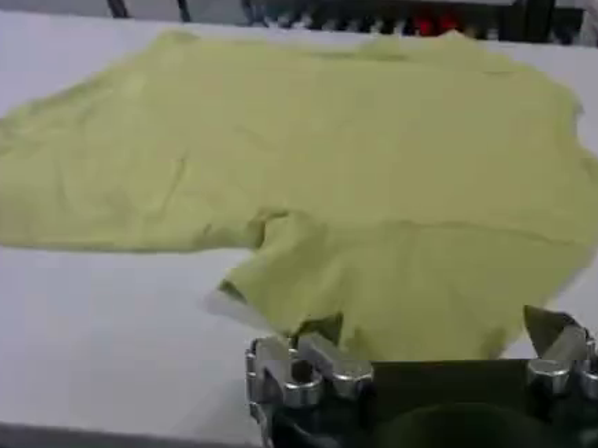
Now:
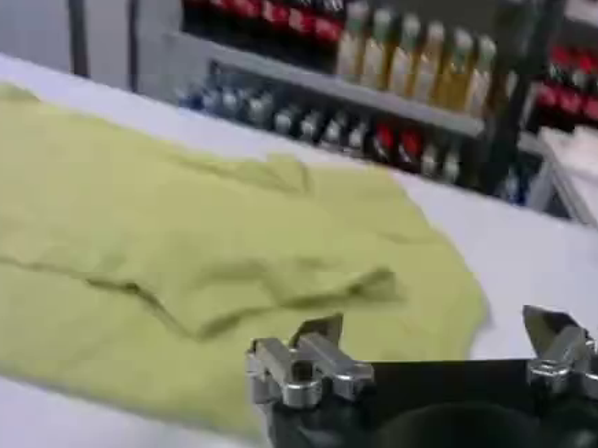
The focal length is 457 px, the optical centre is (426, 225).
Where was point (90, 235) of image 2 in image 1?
[269, 114]
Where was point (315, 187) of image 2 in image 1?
[401, 60]
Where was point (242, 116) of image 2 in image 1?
hidden
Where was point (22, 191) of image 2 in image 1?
[208, 99]
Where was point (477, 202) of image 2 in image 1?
[535, 48]
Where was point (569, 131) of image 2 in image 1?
out of view
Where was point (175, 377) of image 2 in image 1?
[371, 174]
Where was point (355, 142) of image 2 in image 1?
hidden
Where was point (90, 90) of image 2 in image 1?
[195, 28]
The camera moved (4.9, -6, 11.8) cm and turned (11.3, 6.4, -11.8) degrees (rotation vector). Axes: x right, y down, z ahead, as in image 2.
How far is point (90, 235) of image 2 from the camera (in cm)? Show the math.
In image 1: (269, 114)
Lens distortion: small
Without the rotation = (269, 114) rotated by (-11.3, -6.4, 11.8) degrees = (234, 168)
Parallax in x = 234 - 90 = 144 px
Pixels from centre = 234 - 426 = -192 px
Depth = (focal length × move right - pixels from centre × move ahead) / parallax = (457 × 4.9 - (-192) × 11.8) / 144 = (2239.3 - (-2265.6)) / 144 = 4504.9 / 144 = 31.3 cm
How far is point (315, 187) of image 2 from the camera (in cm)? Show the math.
In image 1: (401, 60)
Lens distortion: small
Without the rotation = (401, 60) rotated by (-11.3, -6.4, 11.8) degrees = (376, 148)
Parallax in x = 376 - 315 = 61 px
Pixels from centre = 376 - 426 = -50 px
Depth = (focal length × move right - pixels from centre × move ahead) / parallax = (457 × 4.9 - (-50) × 11.8) / 61 = (2239.3 - (-590)) / 61 = 2829.3 / 61 = 46.4 cm
